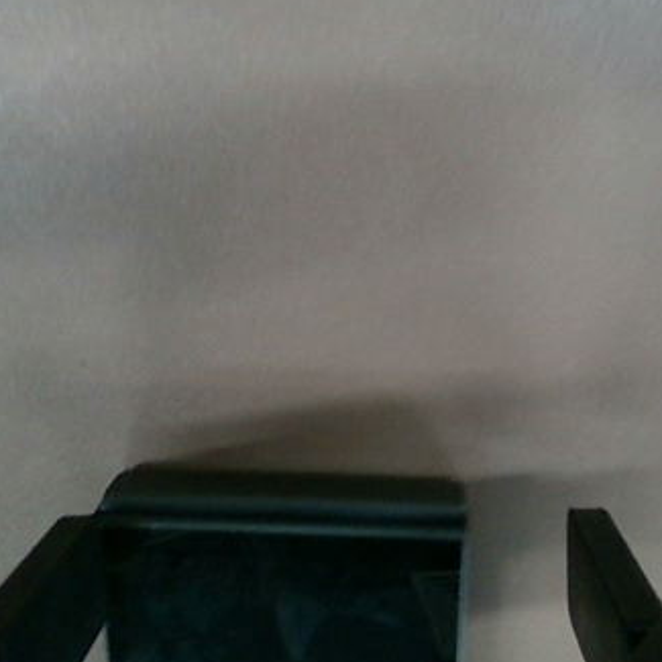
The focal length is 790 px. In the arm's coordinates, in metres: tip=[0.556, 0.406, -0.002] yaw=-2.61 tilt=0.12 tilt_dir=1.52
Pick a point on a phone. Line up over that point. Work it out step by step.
Phone: pixel (284, 601)
Spot straight below the gripper: (336, 526)
Gap right in the picture ≈ -0.009 m
Gap up in the picture ≈ -0.005 m
Picture right, in the arm's axes = (cos(yaw), sin(yaw)) = (cos(-2.61), sin(-2.61)) = (-0.862, -0.507)
Picture up, in the arm's axes = (-sin(yaw), cos(yaw)) = (0.507, -0.862)
Move = gap right × picture right + gap up × picture up = -0.009 × (-0.862, -0.507) + (-0.005) × (0.507, -0.862) = (0.005, 0.009) m
Target = tip + move = (0.556, 0.406) + (0.005, 0.009) = (0.561, 0.415) m
Length of the move = √(0.005² + 0.009²) = 0.010 m
Already lined up (within 0.02 m)? 0.010 < 0.02, so yes
